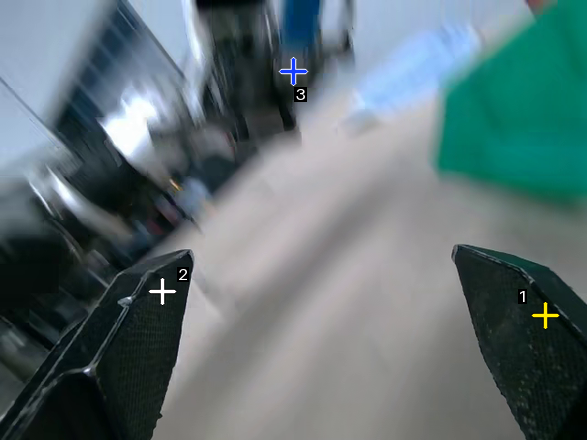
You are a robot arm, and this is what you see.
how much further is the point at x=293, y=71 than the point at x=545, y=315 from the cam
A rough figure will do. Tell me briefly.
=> 136 millimetres farther.
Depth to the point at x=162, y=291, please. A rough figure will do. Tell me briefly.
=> I'd estimate 79 millimetres.
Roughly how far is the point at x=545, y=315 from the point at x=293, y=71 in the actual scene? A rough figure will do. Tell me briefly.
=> Roughly 174 millimetres.
